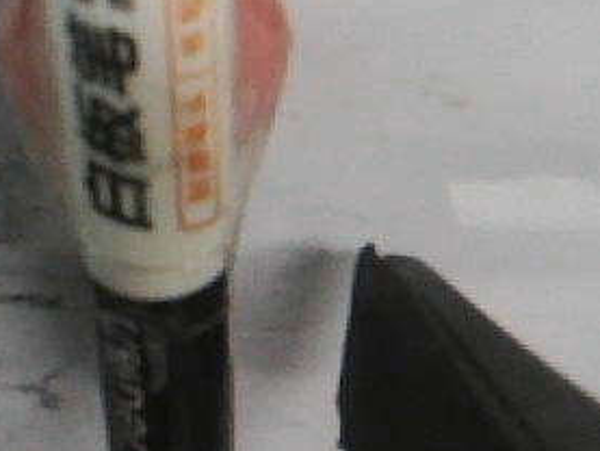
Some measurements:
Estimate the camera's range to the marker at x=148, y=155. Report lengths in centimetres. 9.1 cm
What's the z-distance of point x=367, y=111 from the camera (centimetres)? 12.1 cm
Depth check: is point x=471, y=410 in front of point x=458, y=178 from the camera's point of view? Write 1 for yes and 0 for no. 1
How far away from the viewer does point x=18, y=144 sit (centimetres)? 11.8 cm
